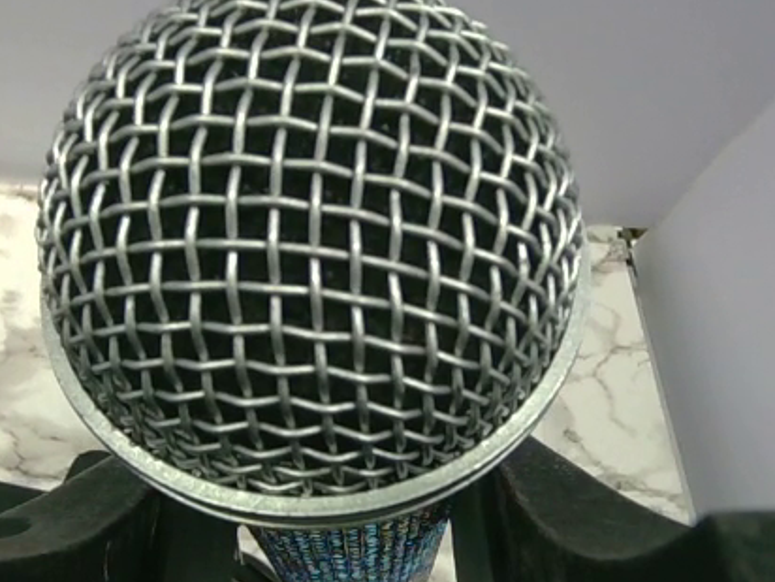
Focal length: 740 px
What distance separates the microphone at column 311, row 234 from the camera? 0.066 m
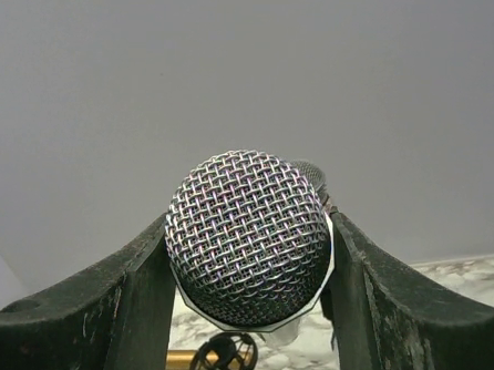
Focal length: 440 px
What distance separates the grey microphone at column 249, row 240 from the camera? 0.106 m
